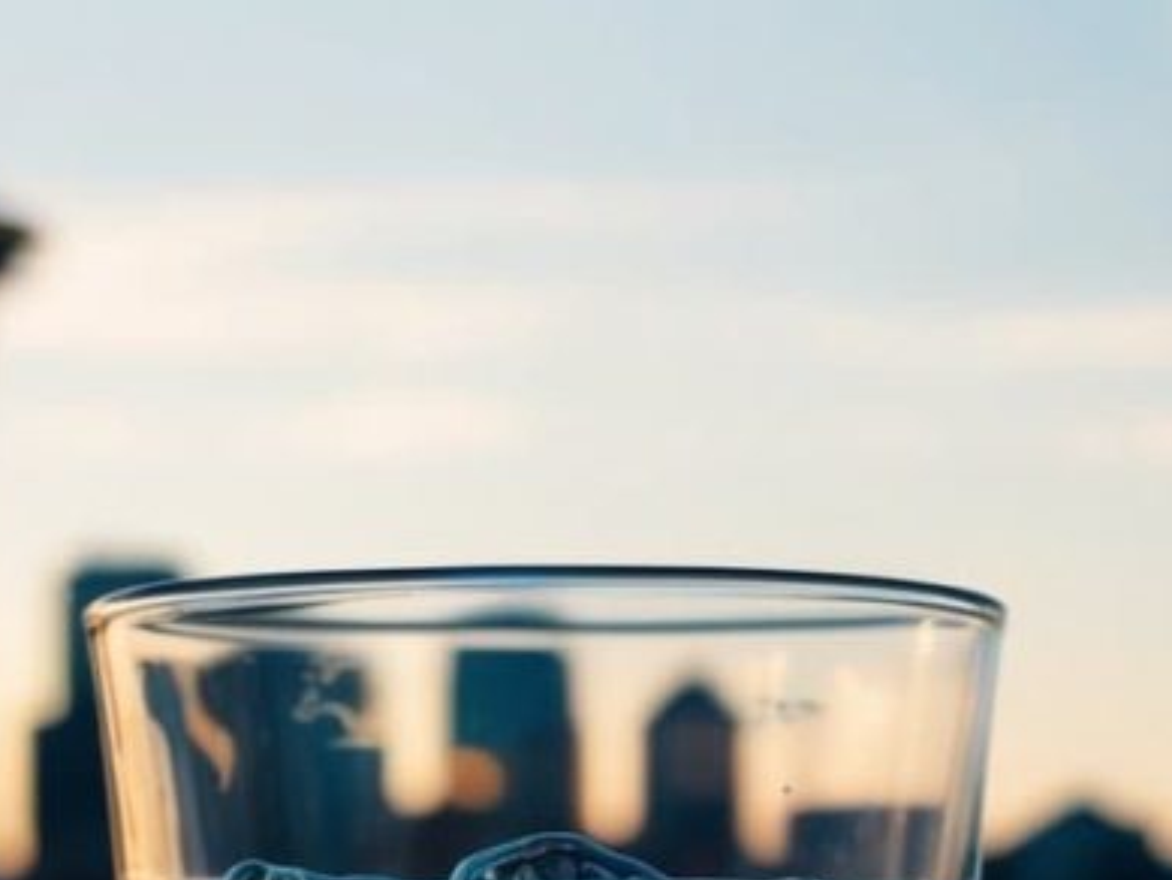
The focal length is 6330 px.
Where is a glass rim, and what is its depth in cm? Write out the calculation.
Location: (543, 577)
Edge pixels: (85, 610), (1001, 604)
Size in pixels = √((1001 - 85)² + (610 - 604)²) = 916 px
Actual size ≈ 8.5 cm
Distance from the camera = focal length × actual size / size in pixels = 6330 × 8.5 / 916 = 58.7 cm
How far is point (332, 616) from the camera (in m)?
0.589
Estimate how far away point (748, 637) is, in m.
0.592
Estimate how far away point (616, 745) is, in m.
0.595
